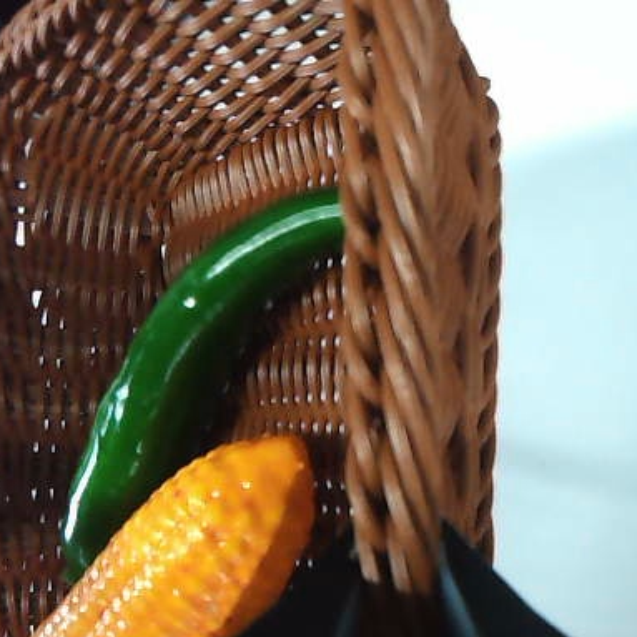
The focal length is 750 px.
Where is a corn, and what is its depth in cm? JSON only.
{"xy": [178, 574], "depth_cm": 16.2}
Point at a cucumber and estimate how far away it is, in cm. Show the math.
Position in the image: (178, 375)
Edges: (64, 554), (302, 194)
Apparent size = √((302 - 64)² + (554 - 194)²) = 432 px
Physical size ≈ 11.8 cm
Depth = focal length · physical size / apparent size = 750 · 11.8 / 432 = 20.5 cm
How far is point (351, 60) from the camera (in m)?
0.117
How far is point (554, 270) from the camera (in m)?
0.342
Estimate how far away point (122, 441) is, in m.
0.204
